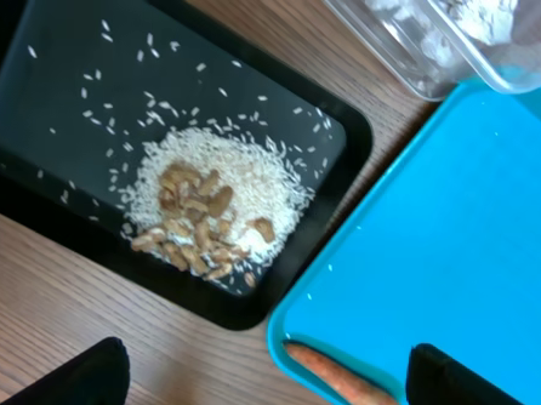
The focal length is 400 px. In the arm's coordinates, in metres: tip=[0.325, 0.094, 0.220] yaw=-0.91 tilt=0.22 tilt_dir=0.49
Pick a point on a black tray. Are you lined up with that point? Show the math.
Black tray: at (5, 129)
Spot straight below the gripper: (257, 195)
Error right in the image ~ -0.193 m
Error up in the image ~ 0.049 m
Image right, in the arm's axes = (cos(yaw), sin(yaw)) = (cos(-0.91), sin(-0.91)) = (0.614, -0.790)
Image up, in the arm's axes = (-sin(yaw), cos(yaw)) = (0.790, 0.614)
Move = error right * image right + error up * image up = -0.193 * (0.614, -0.790) + 0.049 * (0.790, 0.614) = (-0.080, 0.183) m
New position = tip + move = (0.325, 0.094) + (-0.080, 0.183) = (0.245, 0.277) m
Distance to move = sqrt((-0.080)**2 + 0.183**2) = 0.200 m
Lined up (within 0.02 m)? 0.200 >= 0.02, so no
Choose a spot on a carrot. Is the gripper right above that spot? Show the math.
Carrot: at (366, 395)
Spot straight below the gripper: (257, 195)
Error right in the image ~ 0.094 m
Error up in the image ~ -0.173 m
Image right, in the arm's axes = (cos(yaw), sin(yaw)) = (cos(-0.91), sin(-0.91)) = (0.614, -0.790)
Image up, in the arm's axes = (-sin(yaw), cos(yaw)) = (0.790, 0.614)
Move = error right * image right + error up * image up = 0.094 * (0.614, -0.790) + (-0.173) * (0.790, 0.614) = (-0.079, -0.180) m
New position = tip + move = (0.325, 0.094) + (-0.079, -0.180) = (0.246, -0.086) m
Distance to move = sqrt((-0.079)**2 + (-0.180)**2) = 0.197 m
Lined up (within 0.02 m)? 0.197 >= 0.02, so no
